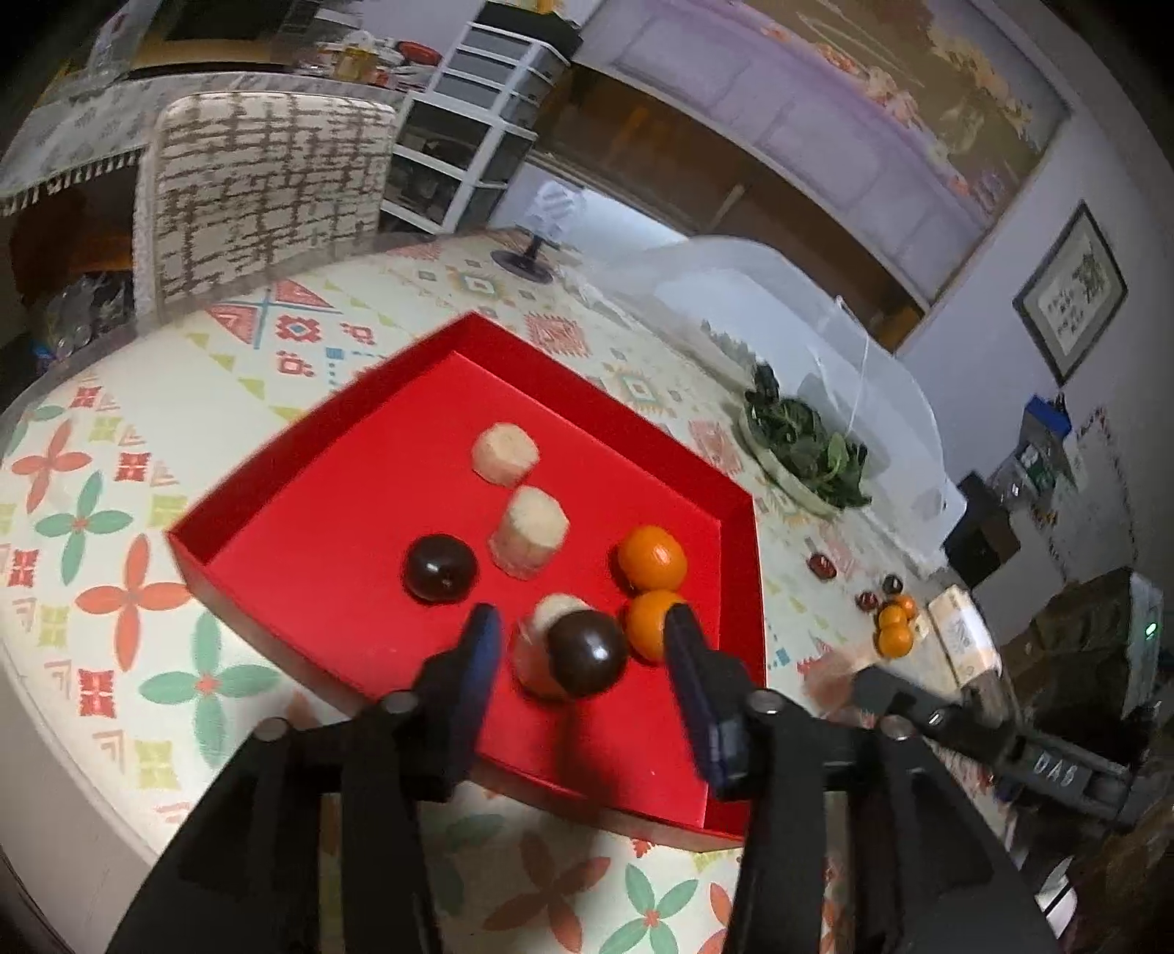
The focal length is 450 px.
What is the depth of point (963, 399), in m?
1.242
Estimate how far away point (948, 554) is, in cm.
131.6
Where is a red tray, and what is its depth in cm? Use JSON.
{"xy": [295, 548], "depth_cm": 14.8}
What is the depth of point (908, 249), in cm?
105.0
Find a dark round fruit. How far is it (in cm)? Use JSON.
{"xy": [438, 564], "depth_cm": 15.6}
